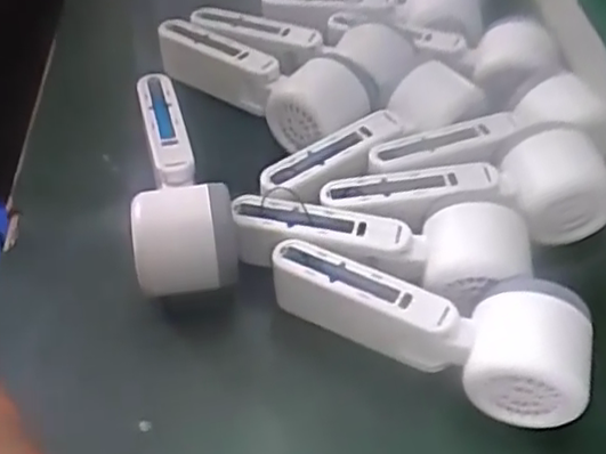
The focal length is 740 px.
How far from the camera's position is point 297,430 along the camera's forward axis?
377 millimetres

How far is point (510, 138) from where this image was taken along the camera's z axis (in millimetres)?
447

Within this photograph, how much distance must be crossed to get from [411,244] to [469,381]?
8.1 centimetres

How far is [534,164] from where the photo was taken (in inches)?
17.00

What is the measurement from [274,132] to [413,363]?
0.191 metres

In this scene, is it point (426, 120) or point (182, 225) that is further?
point (426, 120)

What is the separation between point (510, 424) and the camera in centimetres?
37.6

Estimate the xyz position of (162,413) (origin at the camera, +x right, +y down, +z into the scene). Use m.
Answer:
(-0.072, 0.095, 0.383)

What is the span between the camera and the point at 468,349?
14.75 inches

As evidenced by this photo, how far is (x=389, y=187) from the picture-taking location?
43.2 cm

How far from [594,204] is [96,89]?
0.424m

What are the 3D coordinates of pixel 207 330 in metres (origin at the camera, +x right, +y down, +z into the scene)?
(-0.054, 0.058, 0.417)

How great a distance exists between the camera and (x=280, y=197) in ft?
1.391

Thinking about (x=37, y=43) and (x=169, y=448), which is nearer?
(x=169, y=448)

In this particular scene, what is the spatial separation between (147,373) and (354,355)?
110mm

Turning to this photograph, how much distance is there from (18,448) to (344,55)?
1.065 ft

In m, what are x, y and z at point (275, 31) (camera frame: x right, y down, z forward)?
(-0.020, -0.140, 0.528)

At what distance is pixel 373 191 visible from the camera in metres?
0.432

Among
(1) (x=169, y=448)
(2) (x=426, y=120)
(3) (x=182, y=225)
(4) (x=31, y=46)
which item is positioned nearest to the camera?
(1) (x=169, y=448)

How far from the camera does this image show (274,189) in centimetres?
42.7

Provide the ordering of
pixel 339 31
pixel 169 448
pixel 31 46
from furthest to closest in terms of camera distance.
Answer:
pixel 31 46 → pixel 339 31 → pixel 169 448

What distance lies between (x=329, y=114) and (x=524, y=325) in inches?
7.31

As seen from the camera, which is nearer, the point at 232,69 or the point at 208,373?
the point at 208,373
